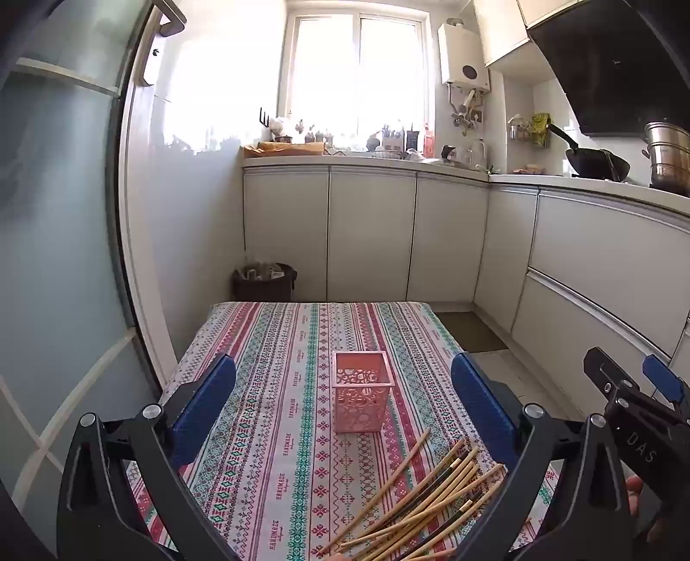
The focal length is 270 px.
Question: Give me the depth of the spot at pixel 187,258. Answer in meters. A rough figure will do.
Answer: Its depth is about 0.68 m.

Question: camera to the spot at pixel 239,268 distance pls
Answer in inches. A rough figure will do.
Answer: It's 45 in away.

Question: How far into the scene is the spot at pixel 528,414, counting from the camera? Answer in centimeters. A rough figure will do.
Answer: That's 6 cm.

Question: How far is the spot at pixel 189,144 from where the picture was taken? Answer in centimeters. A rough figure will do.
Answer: Estimated at 60 cm.

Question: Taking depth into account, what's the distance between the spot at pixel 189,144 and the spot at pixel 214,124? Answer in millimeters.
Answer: It comes to 204 mm.

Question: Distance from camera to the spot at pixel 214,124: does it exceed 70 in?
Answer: No

